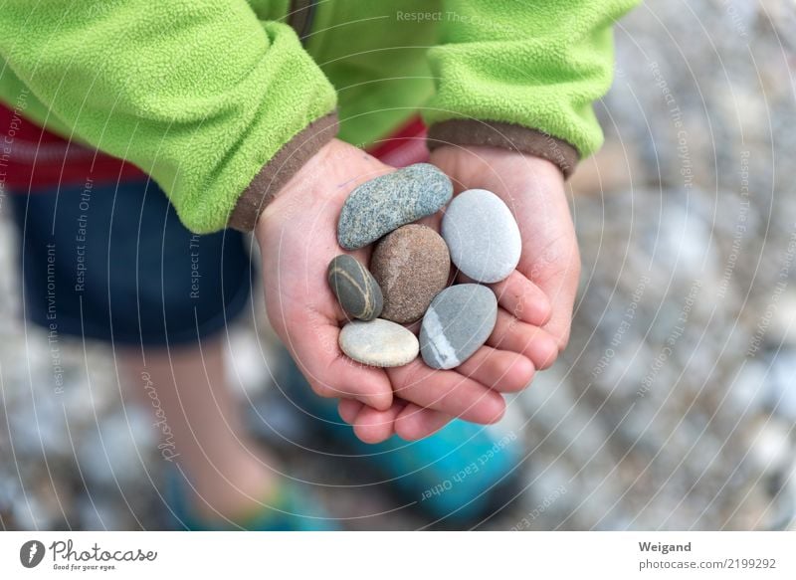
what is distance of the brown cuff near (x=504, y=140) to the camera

42.1 centimeters

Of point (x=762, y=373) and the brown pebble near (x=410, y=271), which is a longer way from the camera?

point (x=762, y=373)

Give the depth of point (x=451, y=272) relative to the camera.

43.0 centimeters

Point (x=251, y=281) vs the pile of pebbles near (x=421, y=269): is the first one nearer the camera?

nope

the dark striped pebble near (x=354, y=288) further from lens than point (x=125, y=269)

nope

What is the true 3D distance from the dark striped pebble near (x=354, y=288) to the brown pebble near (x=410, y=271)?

2.6 centimeters

